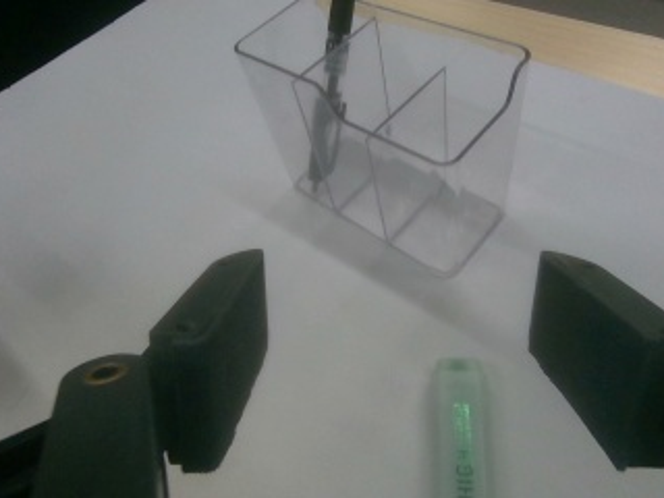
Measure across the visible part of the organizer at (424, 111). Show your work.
Physical span ~ 13.4 cm
Opposite edges: (258, 98), (510, 168)
Apparent span = sqrt((510 - 258)**2 + (168 - 98)**2) = 262 px
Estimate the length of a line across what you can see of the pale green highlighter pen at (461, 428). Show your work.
Physical span ~ 2.0 cm
Opposite edges: (437, 429), (487, 428)
Apparent span = sqrt((487 - 437)**2 + (429 - 428)**2) = 50 px
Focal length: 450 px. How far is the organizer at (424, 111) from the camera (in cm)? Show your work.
Distance from the camera = focal length * physical span / apparent span = 450 * 13.4 / 262 = 23.0 cm
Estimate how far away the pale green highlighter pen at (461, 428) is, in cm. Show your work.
Distance from the camera = focal length * physical span / apparent span = 450 * 2.0 / 50 = 18.0 cm
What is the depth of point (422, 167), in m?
0.182
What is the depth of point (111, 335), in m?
0.259
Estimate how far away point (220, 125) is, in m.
0.353
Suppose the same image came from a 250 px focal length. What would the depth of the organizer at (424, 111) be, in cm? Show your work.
Distance from the camera = focal length * physical span / apparent span = 250 * 13.4 / 262 = 12.8 cm
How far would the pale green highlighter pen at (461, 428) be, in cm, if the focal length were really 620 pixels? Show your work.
Distance from the camera = focal length * physical span / apparent span = 620 * 2.0 / 50 = 24.8 cm
